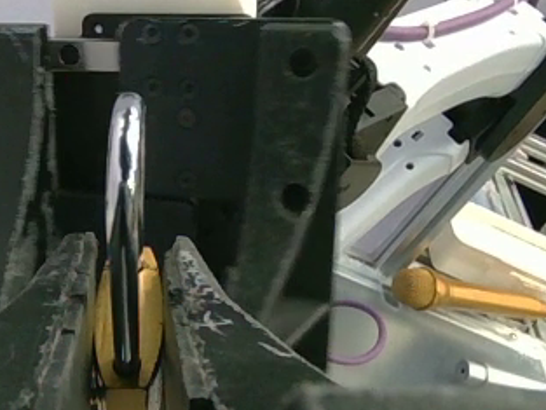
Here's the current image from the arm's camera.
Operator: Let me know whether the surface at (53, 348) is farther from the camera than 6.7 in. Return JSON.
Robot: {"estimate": false}
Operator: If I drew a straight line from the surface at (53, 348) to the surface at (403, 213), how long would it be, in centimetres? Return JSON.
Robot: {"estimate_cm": 85.5}
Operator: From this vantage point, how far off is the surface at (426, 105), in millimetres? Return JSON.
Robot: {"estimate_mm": 421}
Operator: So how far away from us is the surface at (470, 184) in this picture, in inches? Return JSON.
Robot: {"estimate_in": 34.0}
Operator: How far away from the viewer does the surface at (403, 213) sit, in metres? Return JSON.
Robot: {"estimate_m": 0.925}
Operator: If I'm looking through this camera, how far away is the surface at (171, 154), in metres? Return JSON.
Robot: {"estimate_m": 0.201}
